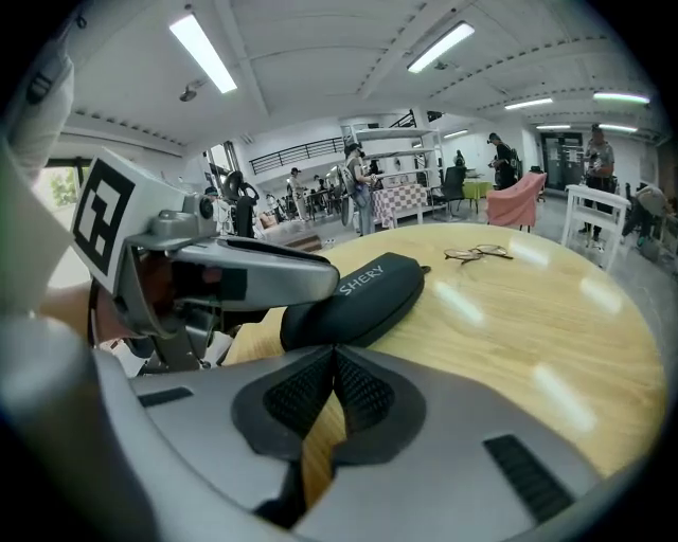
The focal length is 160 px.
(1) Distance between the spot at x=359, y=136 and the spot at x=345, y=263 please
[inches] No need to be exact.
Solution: About 127 in
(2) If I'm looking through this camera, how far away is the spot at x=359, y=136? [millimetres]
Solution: About 2420 mm
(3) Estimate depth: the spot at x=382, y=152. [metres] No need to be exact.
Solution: About 2.50 m
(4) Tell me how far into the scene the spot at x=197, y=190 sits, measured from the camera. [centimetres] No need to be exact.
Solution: About 211 cm
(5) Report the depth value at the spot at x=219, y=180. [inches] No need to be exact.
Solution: About 161 in
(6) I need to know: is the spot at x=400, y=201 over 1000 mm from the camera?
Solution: Yes
